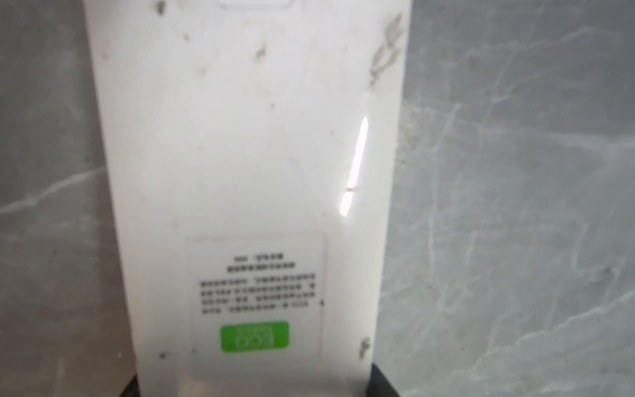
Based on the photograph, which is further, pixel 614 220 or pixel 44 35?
pixel 614 220

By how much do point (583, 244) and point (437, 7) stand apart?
3.09 inches

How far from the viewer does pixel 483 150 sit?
9.4 cm

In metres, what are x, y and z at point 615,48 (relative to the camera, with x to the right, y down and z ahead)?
(0.068, -0.033, 0.093)

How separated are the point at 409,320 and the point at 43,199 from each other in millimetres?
102

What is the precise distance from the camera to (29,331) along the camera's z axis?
0.259ft

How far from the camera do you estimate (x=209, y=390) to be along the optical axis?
0.075m

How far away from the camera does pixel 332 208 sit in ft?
0.226

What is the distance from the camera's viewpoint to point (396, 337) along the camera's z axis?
0.358 ft

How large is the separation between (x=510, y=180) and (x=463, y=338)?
4.7cm

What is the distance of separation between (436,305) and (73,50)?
0.111m

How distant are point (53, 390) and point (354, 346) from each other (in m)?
0.084

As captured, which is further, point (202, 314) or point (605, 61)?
point (605, 61)

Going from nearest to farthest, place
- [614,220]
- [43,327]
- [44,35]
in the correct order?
[44,35]
[43,327]
[614,220]

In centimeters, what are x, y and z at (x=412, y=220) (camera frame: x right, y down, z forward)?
(2.4, 0.5, 9.6)

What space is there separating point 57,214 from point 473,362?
0.127 metres

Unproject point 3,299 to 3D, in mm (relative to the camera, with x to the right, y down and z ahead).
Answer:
(-78, 24, 74)

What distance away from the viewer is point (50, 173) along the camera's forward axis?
0.068 m

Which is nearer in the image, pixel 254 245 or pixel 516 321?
pixel 254 245

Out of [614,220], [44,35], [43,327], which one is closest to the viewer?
[44,35]

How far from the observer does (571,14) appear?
87mm

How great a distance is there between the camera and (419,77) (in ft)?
0.271

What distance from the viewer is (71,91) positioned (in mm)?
64
